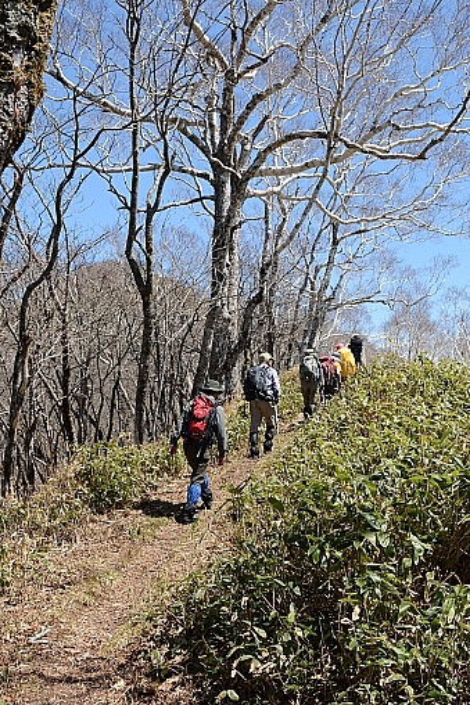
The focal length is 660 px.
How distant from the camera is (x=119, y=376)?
24.8m

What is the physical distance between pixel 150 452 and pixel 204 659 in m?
6.50

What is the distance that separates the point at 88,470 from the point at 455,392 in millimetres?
5389

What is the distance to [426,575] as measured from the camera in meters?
4.65

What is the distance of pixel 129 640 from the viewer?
584cm

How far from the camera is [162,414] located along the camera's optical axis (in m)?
26.2

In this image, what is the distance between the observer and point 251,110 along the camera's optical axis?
47.9 ft

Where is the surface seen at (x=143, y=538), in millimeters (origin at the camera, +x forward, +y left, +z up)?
(8433, 1150, -2353)

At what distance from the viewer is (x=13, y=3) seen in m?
2.83

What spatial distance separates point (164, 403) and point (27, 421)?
9.16 meters

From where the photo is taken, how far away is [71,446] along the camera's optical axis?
1381cm

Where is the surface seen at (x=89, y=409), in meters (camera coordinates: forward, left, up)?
(27.63, 5.95, -2.34)

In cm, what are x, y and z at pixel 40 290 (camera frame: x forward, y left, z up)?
(1670, 476, 154)

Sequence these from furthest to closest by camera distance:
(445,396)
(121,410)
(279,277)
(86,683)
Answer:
(121,410), (279,277), (445,396), (86,683)

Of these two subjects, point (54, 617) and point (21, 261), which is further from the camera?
point (21, 261)

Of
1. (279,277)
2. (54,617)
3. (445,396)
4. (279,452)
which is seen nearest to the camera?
(54,617)

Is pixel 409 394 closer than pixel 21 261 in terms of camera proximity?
Yes

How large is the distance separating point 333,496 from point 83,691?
2.43m

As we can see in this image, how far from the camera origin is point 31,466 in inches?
581

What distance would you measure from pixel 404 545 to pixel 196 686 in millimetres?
1854

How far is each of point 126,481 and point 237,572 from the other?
4.45 meters

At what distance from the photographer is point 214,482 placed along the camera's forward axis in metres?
10.7

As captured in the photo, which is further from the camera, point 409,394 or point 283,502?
point 409,394
